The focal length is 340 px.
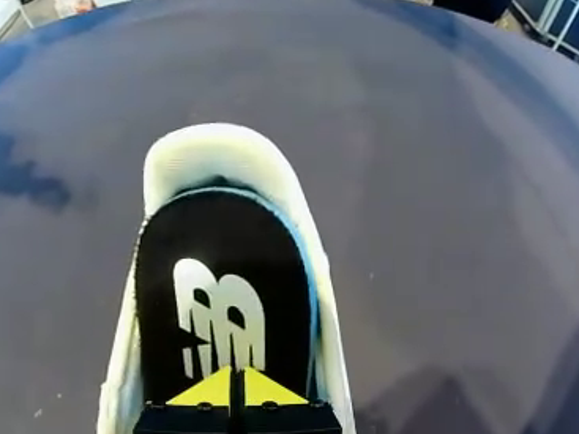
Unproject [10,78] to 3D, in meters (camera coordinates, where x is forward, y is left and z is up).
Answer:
(0.275, 0.330, 0.183)

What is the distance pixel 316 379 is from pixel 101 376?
0.141m

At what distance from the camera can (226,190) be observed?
87mm

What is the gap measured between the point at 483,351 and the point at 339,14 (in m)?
0.339

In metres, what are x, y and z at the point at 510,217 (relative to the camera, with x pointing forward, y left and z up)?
(0.220, -0.174, 0.003)

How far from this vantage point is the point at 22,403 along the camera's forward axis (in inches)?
5.55

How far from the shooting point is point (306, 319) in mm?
92

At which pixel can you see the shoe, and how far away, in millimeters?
[210,163], 85 millimeters

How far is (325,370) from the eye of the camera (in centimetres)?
9.4

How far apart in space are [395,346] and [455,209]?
0.349 ft

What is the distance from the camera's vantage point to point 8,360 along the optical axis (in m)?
0.152

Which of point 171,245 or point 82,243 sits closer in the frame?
point 171,245

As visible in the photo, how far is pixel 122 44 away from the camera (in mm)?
286

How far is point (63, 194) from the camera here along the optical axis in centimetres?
20.8

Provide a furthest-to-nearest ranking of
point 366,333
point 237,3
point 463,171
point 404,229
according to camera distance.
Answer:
point 237,3 > point 463,171 > point 404,229 > point 366,333

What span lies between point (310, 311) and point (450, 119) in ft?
0.790

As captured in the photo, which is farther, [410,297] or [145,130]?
[145,130]

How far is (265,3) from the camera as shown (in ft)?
1.047

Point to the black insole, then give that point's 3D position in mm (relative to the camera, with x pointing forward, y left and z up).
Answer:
(216, 280), at (93, 21, -18)
